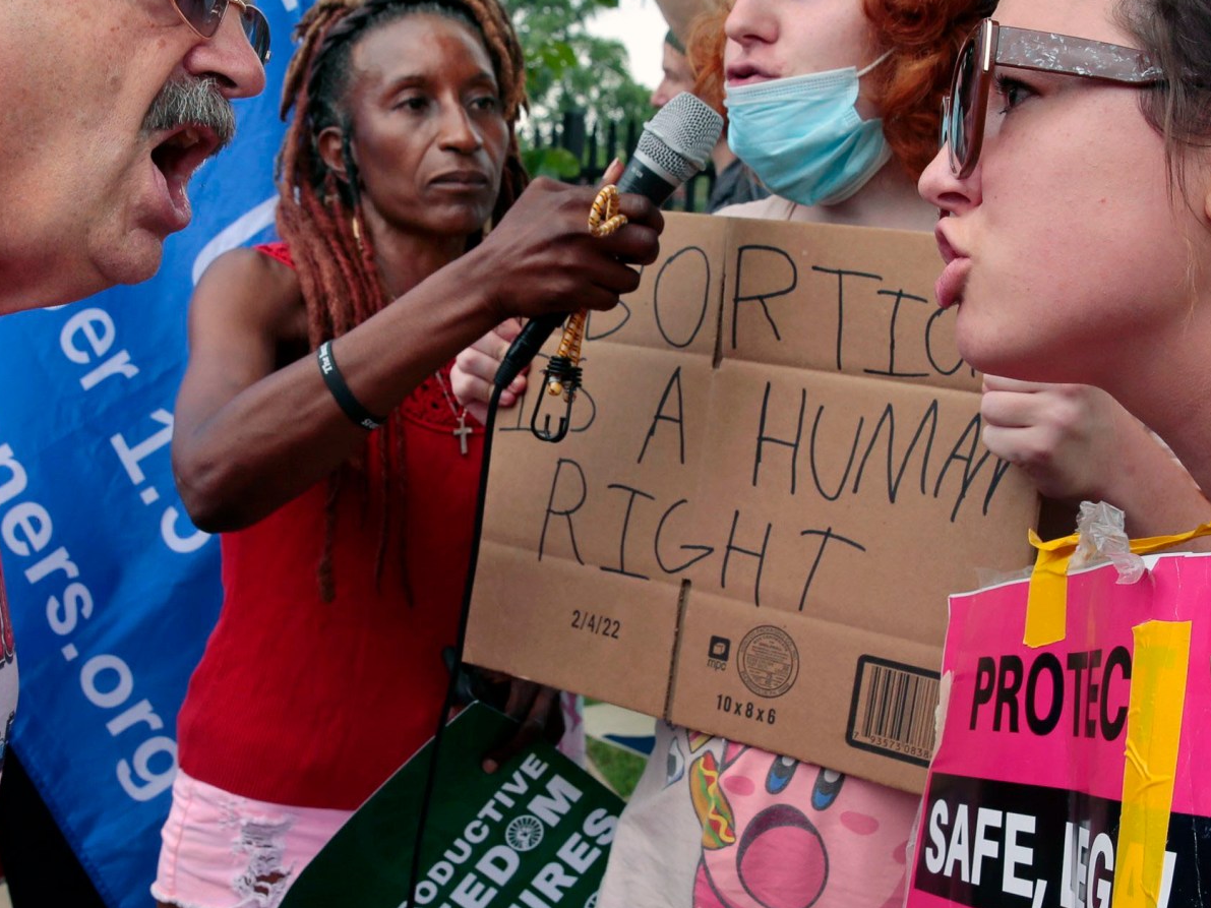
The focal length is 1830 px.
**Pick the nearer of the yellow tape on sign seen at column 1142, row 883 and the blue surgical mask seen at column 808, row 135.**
The yellow tape on sign.

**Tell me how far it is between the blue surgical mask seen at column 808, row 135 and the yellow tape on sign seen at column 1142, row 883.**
~22 in.

